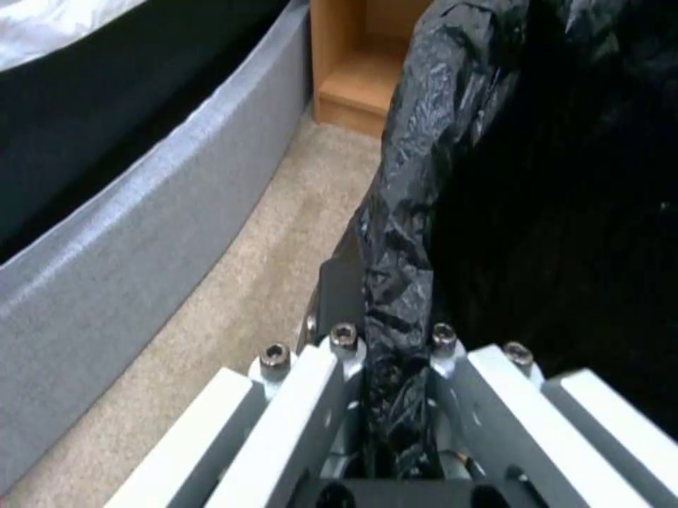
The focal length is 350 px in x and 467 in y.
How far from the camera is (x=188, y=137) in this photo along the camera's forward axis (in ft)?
1.654

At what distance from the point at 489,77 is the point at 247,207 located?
573 mm

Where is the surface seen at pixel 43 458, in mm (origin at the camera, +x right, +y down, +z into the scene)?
(-377, 198, 436)

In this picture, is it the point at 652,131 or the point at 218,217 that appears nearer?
the point at 652,131

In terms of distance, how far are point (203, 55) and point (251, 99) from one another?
91mm

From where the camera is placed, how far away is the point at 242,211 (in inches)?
25.11

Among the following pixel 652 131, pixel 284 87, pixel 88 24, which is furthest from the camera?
pixel 284 87

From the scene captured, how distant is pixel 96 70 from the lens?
396 mm

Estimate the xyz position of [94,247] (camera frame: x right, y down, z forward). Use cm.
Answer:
(-28.8, -0.6, 40.4)

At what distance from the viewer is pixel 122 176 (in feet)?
1.472

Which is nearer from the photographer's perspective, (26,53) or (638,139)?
(638,139)

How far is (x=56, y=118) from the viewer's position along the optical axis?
0.377 meters

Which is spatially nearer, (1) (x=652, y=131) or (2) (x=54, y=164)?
(1) (x=652, y=131)

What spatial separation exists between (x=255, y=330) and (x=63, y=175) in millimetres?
287

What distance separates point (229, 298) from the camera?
1.872 feet

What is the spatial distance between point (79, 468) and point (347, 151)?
62.5 centimetres

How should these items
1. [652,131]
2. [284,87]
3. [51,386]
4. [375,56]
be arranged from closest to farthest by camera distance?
[652,131] < [51,386] < [284,87] < [375,56]

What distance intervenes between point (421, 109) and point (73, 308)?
0.457 meters

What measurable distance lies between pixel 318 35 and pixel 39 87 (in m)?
0.517

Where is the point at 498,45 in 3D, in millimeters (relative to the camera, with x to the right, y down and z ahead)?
(59, -57, 124)

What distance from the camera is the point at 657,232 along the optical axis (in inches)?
7.06

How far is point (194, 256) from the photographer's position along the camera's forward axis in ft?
1.808

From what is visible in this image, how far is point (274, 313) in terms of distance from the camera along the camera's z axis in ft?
1.828
